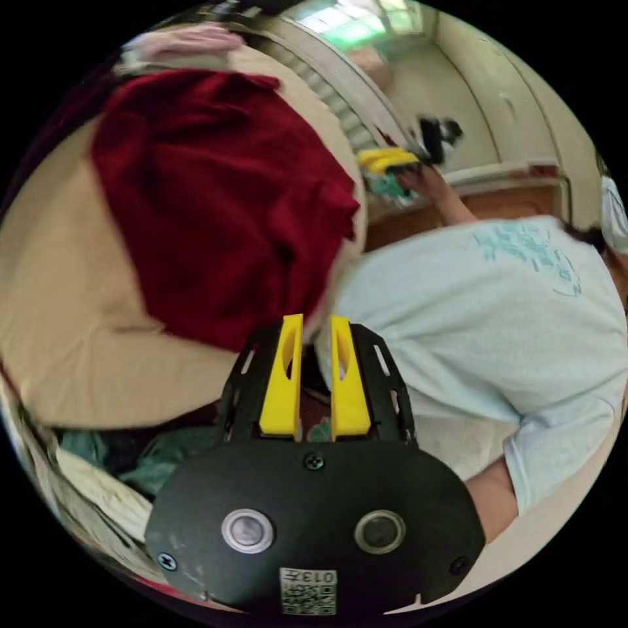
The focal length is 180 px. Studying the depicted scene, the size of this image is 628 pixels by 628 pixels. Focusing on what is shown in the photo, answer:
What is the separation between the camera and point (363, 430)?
62 mm

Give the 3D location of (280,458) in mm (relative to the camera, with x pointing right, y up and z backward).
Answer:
(-11, -42, -46)

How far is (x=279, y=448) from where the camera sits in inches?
1.90

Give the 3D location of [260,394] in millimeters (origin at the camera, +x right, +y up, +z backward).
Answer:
(-24, -32, -73)

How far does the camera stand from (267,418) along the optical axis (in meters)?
0.06

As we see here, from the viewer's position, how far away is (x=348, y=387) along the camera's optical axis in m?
0.08

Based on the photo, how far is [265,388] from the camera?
75 millimetres

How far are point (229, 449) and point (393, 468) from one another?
0.169 feet

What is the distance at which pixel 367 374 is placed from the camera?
0.08 m

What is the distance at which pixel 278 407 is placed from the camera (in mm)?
69

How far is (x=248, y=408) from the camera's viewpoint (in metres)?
0.07

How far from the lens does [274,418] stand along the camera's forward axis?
2.54 inches

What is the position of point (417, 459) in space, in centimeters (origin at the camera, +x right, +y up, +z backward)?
(3.2, -4.5, -4.4)

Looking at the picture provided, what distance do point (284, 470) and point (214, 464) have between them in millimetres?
22
